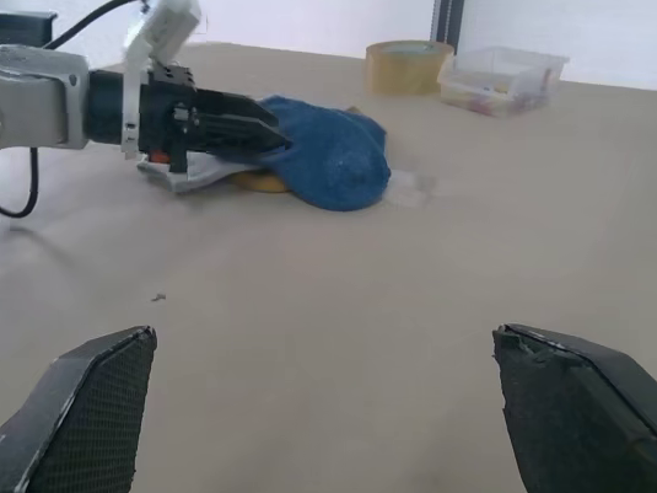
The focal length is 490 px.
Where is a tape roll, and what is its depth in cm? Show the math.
Location: (403, 68)
Edge pixels: (366, 67), (441, 67)
Span in the image = 441 − 366 = 75 px
True span ≈ 9.6 cm
Depth = focal length × true span / span in the image = 490 × 9.6 / 75 = 62.7 cm
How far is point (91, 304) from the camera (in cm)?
28.5
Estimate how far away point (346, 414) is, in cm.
20.2
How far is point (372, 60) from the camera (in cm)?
62.3
